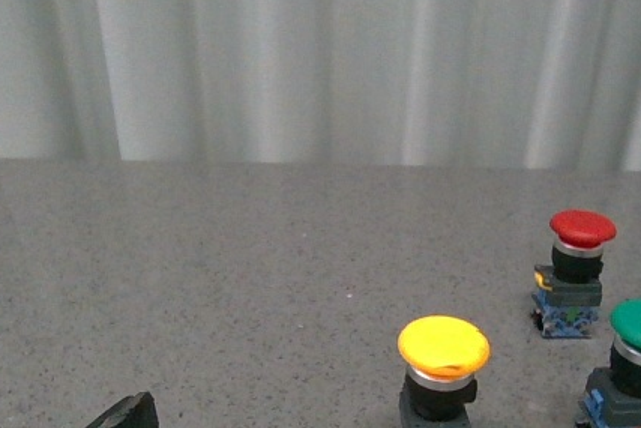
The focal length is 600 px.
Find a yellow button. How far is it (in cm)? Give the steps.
Position in the image: (445, 347)
Opposite edges: (398, 347), (488, 347)
Apparent size = 488 - 398 = 90 px
True size ≈ 3.8 cm
Distance from the camera = focal length · true size / apparent size = 600 · 3.8 / 90 = 25.3 cm
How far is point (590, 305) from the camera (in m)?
0.372
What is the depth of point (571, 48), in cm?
61.7
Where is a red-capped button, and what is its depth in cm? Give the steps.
Position in the image: (581, 227)
Opposite edges: (549, 222), (616, 235)
Apparent size = √((616 - 549)² + (235 - 222)²) = 68 px
True size ≈ 3.8 cm
Distance from the camera = focal length · true size / apparent size = 600 · 3.8 / 68 = 33.5 cm
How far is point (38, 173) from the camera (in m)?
0.659
